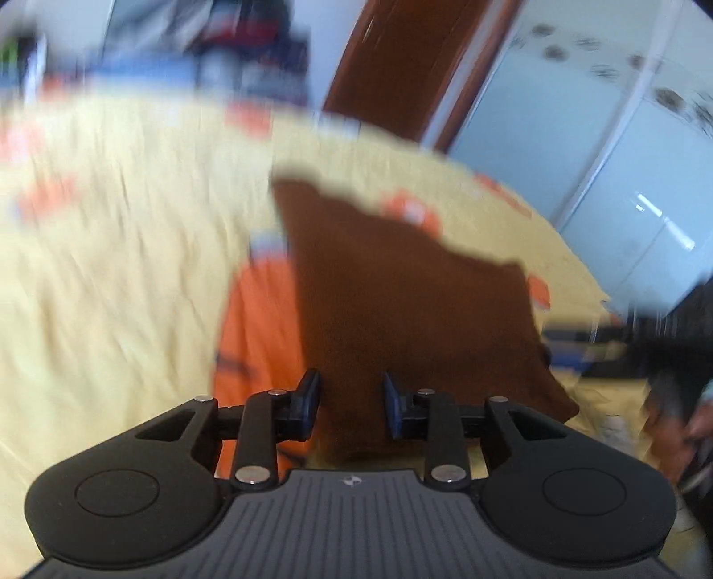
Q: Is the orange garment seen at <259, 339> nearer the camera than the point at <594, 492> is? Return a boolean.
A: false
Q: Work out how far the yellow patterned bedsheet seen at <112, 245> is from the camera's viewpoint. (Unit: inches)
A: roughly 7.9 in
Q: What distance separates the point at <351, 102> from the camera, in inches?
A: roughly 85.8 in
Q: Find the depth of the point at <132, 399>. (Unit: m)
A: roughly 0.140 m
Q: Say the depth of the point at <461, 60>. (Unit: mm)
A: roughly 2038 mm
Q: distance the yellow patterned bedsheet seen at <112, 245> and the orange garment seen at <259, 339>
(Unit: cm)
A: roughly 13.9 cm
